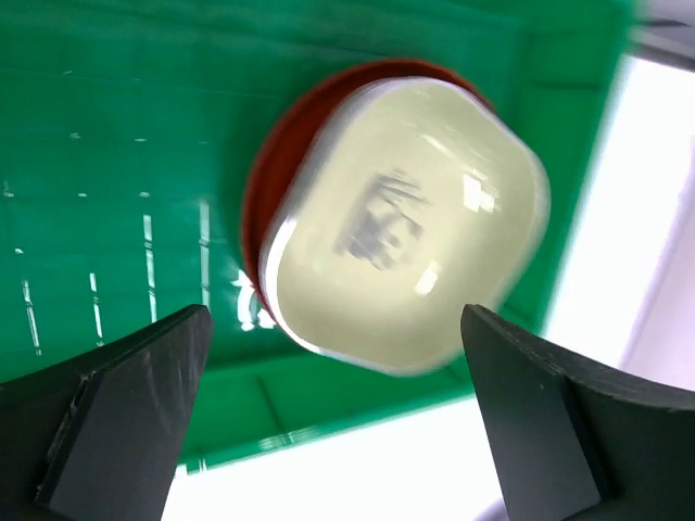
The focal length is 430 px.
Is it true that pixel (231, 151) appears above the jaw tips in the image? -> Yes
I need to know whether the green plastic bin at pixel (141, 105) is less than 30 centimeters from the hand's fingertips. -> Yes
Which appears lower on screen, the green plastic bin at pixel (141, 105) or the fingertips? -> The fingertips
